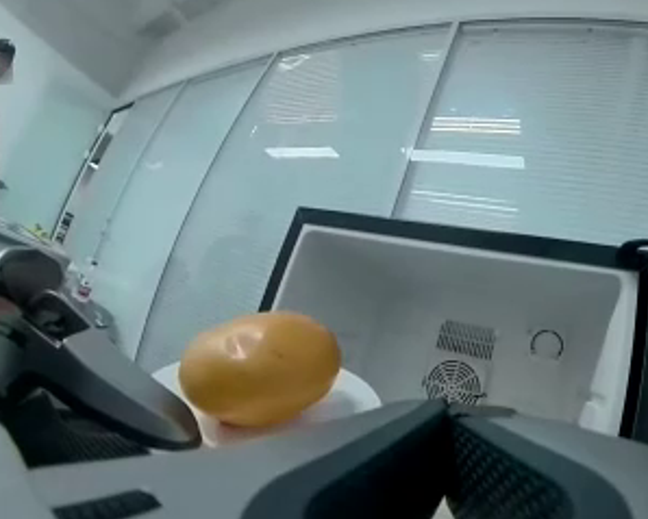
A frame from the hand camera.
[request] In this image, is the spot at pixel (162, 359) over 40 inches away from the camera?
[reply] yes
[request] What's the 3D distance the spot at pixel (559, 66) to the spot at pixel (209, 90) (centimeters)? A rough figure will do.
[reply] 206 centimeters
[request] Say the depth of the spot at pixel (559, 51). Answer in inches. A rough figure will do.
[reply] 31 inches
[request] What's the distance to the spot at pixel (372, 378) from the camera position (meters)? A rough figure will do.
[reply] 0.51 meters
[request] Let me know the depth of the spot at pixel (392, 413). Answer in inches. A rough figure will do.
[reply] 4 inches
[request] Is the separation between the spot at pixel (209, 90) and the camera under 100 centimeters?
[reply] no
